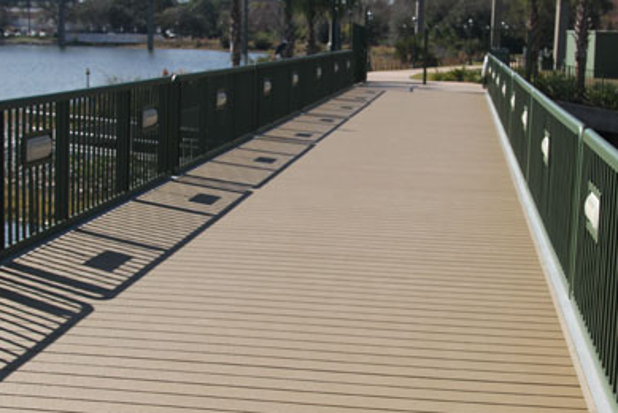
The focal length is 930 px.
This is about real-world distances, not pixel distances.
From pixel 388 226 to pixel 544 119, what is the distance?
6.09 ft

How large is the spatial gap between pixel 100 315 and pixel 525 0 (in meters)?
37.9

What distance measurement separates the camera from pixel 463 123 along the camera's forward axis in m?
19.4

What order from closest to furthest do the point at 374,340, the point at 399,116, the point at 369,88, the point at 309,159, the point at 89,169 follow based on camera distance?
the point at 374,340
the point at 89,169
the point at 309,159
the point at 399,116
the point at 369,88

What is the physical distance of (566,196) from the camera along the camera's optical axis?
6.87 meters

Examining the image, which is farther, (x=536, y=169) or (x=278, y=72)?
(x=278, y=72)

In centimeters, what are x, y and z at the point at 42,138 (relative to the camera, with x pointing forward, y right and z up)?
(736, -209, 53)

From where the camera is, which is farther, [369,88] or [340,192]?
[369,88]

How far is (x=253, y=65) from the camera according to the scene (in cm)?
1492

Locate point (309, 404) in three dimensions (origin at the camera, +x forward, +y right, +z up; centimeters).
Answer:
(466, 0, -99)

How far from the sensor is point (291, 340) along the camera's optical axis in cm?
558

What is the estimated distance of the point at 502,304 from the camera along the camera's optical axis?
21.1ft

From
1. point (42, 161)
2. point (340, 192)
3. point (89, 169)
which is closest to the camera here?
point (42, 161)

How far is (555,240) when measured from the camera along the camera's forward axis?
24.6 ft

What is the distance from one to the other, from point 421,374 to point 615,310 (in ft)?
3.63

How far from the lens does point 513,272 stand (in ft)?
24.0

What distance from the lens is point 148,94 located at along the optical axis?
33.8ft

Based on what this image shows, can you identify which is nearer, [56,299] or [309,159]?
[56,299]

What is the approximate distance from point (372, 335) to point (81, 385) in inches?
69.8

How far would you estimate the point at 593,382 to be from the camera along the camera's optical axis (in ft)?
16.0

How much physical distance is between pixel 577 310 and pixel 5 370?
11.4ft

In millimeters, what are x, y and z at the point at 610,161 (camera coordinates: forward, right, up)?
(4914, 1627, 243)

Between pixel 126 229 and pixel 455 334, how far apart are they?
3708 mm
